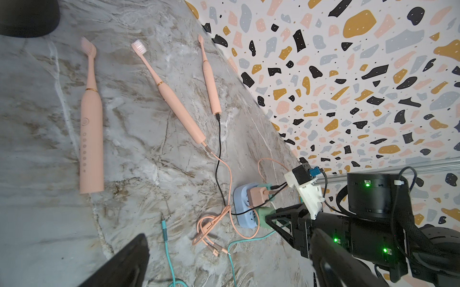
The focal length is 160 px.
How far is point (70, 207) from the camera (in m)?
0.201
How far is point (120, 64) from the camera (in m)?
0.282
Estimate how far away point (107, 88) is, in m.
0.259
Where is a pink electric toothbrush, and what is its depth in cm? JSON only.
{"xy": [168, 95], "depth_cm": 31.9}
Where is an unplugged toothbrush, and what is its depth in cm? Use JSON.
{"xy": [91, 141], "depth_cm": 21.2}
